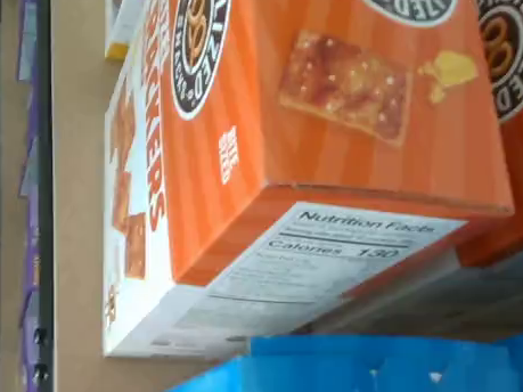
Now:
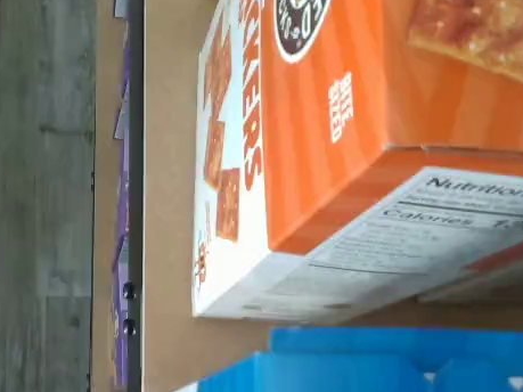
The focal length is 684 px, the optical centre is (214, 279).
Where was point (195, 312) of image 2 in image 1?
[106, 352]
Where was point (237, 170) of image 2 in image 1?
[143, 214]
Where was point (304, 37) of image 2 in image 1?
[197, 97]
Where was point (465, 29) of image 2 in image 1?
[323, 92]
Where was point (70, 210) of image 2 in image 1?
out of view
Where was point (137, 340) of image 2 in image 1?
[49, 384]
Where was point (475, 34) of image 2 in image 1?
[332, 96]
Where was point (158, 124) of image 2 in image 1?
[68, 176]
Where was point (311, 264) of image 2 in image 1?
[212, 296]
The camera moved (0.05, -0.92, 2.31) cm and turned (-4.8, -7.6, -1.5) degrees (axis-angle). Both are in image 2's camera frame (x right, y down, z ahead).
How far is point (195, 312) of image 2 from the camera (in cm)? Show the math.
In image 1: (106, 352)
Lens distortion: small
Corrected for the turn = (106, 352) rotated by (4.8, 7.6, 1.5) degrees = (197, 292)
Shift in y = 292 − 312 = -20 px
Pixels from centre = 292 − 279 = 13 px
Depth = (focal length × move down − pixels from centre × move ahead) / shift = (684 × (-0.92) − 13 × 2.31) / (-20) = (-629.28 − 30.03) / (-20) = -659.31 / (-20) = 33.0 cm
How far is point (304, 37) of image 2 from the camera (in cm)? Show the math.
In image 1: (197, 97)
Lens distortion: small
Corrected for the turn = (197, 97) rotated by (4.8, 7.6, 1.5) degrees = (295, 34)
Shift in x = 295 − 304 = -9 px, too small to triangulate
Estimated depth ≈ 17.8 cm
